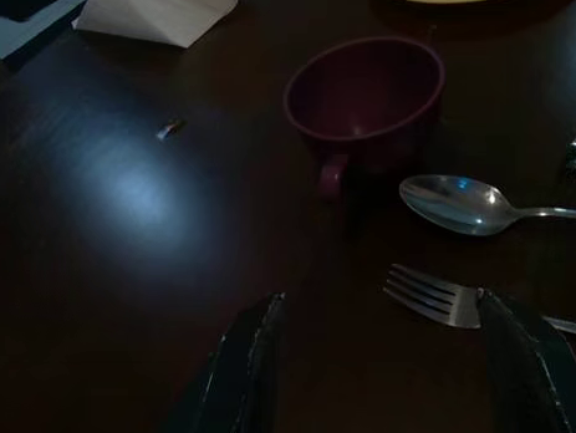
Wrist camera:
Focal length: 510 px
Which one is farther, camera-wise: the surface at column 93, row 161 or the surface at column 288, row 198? The surface at column 93, row 161.
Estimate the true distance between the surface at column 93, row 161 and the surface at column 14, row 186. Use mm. 73mm.
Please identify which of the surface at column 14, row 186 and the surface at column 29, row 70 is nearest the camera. The surface at column 14, row 186.
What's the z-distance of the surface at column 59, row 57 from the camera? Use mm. 574mm.
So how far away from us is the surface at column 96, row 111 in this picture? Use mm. 481mm.
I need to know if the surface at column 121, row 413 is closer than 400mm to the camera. Yes.
